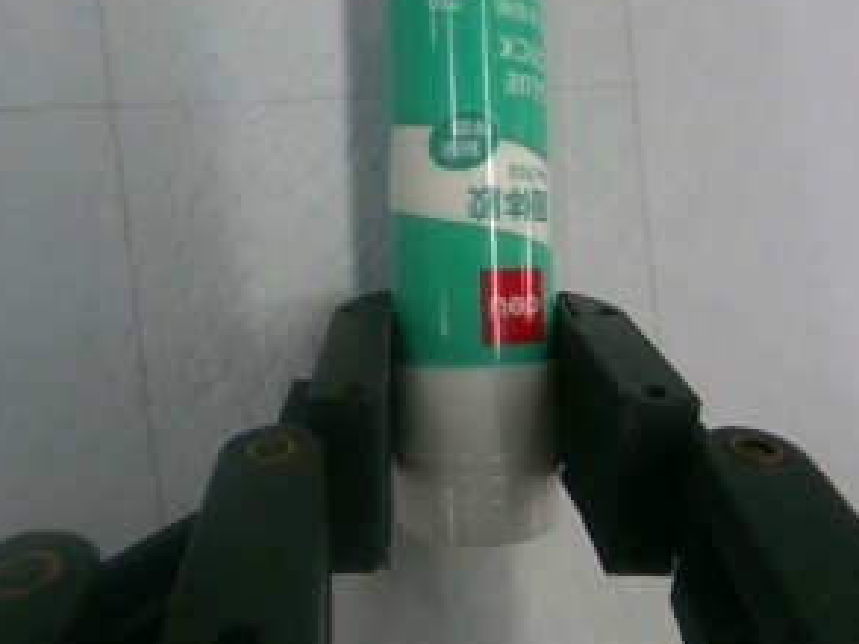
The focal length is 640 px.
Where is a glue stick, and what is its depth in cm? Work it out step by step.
Position in the image: (463, 4)
Edge pixels: (391, 253), (547, 248)
Span in pixels = sqrt((547 - 391)^2 + (253 - 248)^2) = 156 px
Physical span ≈ 2.0 cm
Depth = focal length * physical span / span in pixels = 640 * 2.0 / 156 = 8.2 cm
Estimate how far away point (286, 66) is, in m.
0.10
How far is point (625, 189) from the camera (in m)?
0.12
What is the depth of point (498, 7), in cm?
8.0
